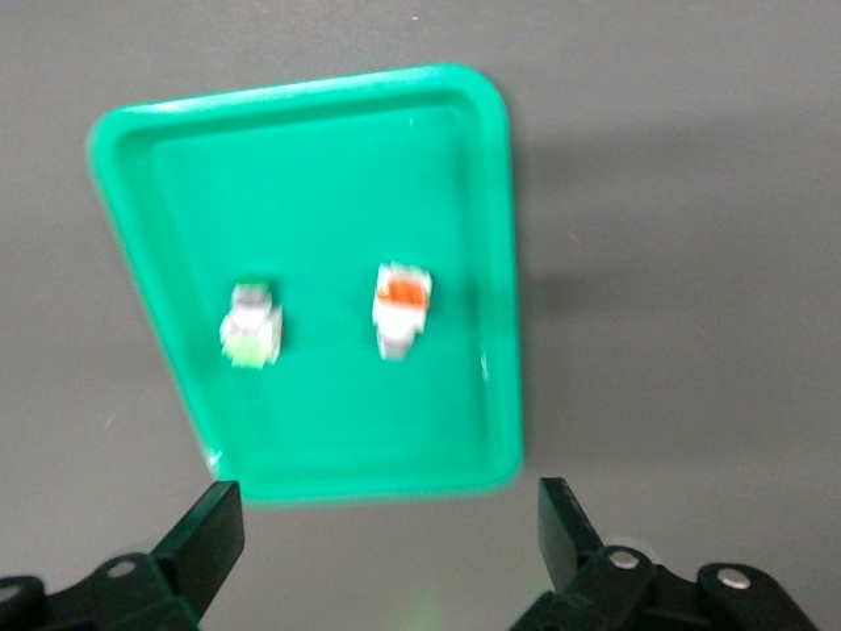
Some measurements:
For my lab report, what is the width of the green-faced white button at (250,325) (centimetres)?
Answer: The green-faced white button at (250,325) measures 4.4 cm across.
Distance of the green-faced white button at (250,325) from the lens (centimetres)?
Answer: The green-faced white button at (250,325) appears at a camera distance of 37.6 cm.
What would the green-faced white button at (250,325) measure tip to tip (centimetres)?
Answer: The longest side of the green-faced white button at (250,325) is approximately 6.4 cm.
